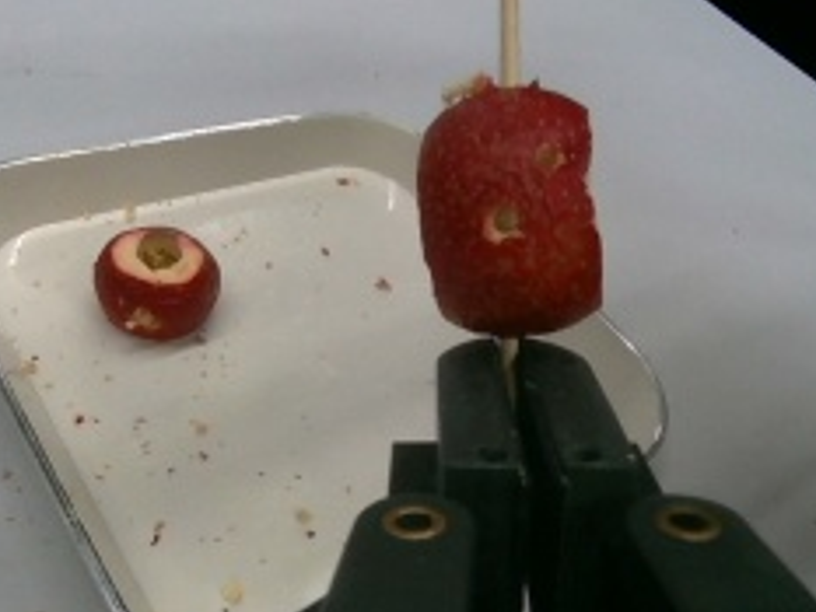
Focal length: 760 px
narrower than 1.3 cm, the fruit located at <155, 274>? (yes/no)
No.
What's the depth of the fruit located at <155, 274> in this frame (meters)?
0.180 m, roughly.
